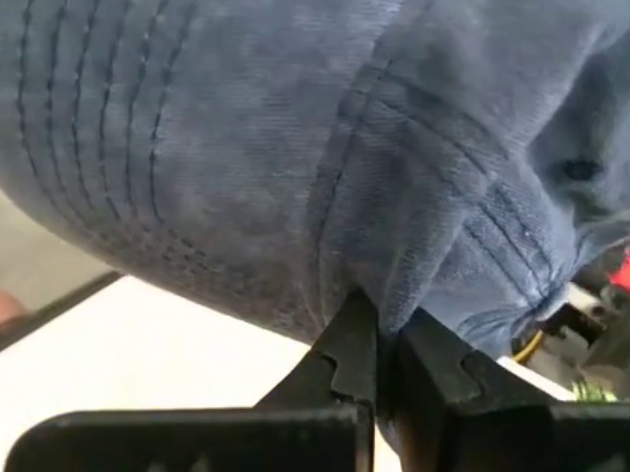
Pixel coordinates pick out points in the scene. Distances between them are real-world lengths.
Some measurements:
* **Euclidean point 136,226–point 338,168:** 58 mm
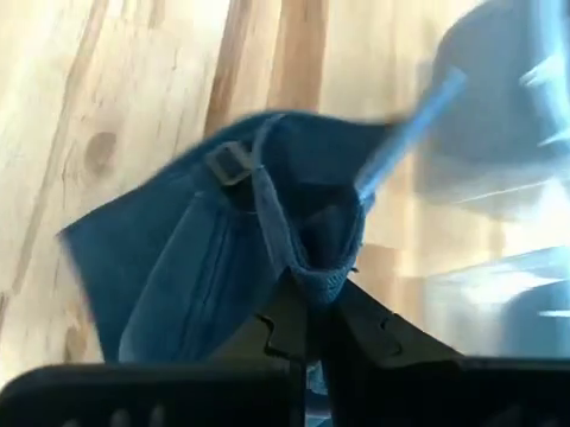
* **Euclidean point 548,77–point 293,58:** 194 mm
